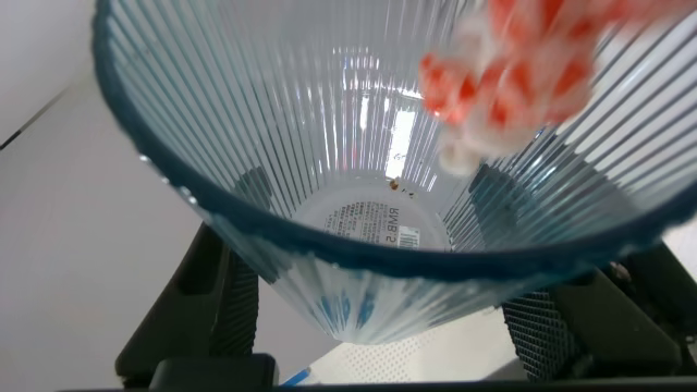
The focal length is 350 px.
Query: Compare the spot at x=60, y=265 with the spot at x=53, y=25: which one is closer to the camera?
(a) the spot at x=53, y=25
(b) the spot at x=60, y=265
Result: (a) the spot at x=53, y=25
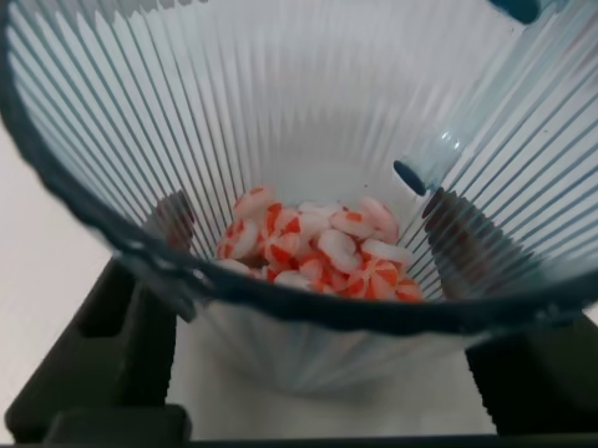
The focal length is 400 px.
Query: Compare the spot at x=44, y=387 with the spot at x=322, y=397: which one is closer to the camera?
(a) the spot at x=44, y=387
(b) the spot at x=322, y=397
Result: (a) the spot at x=44, y=387
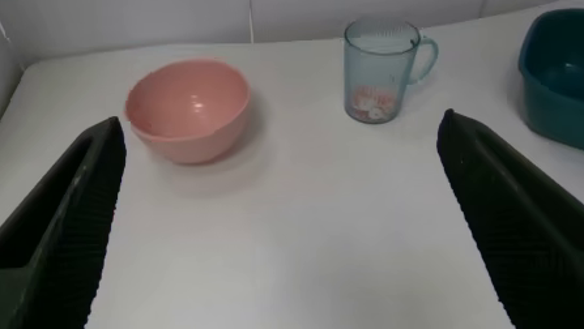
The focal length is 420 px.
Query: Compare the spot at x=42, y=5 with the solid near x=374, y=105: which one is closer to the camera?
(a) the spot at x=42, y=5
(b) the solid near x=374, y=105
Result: (b) the solid near x=374, y=105
